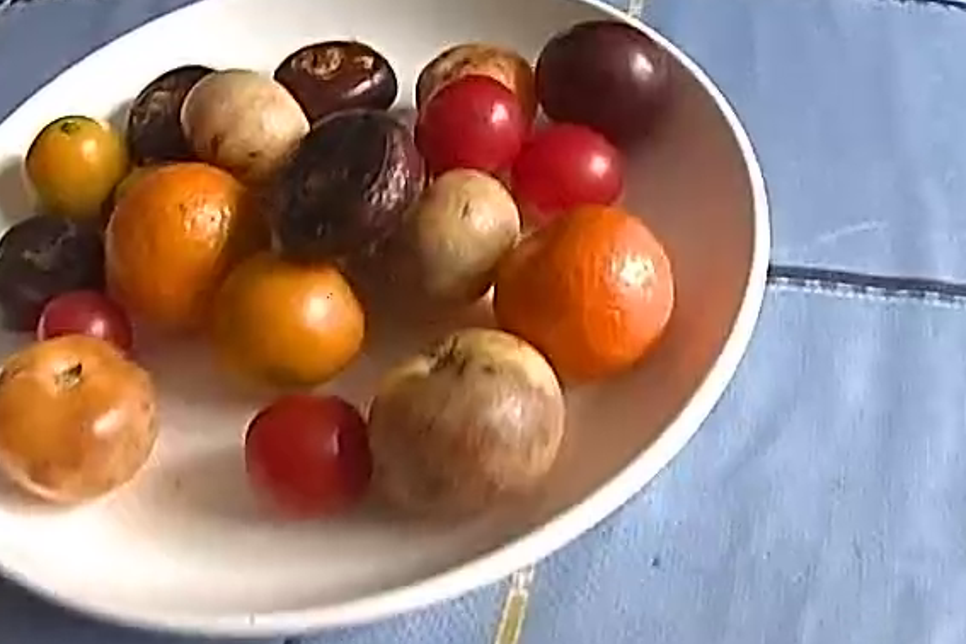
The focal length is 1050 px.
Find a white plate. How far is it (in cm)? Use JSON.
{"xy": [186, 551], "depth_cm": 25.7}
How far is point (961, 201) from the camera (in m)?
0.298
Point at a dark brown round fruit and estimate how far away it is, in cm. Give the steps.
Pixel: (356, 172)
Edge pixels: (281, 250), (402, 128)
Size in pixels = sqrt((402 - 281)^2 + (250 - 128)^2) = 172 px
Real size ≈ 4.5 cm
Distance = focal length * real size / size in pixels = 1050 * 4.5 / 172 = 27.5 cm
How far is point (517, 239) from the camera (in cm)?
26.6
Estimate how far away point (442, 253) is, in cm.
25.9
